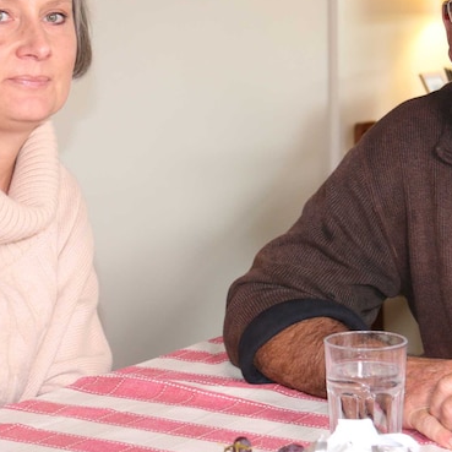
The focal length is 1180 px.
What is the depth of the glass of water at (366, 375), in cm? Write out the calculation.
Edges: (382, 331), (382, 433)
True size ≈ 10.6 cm
Size in pixels = 433 − 331 = 102 px
Depth = focal length × true size / size in pixels = 1180 × 10.6 / 102 = 122.6 cm
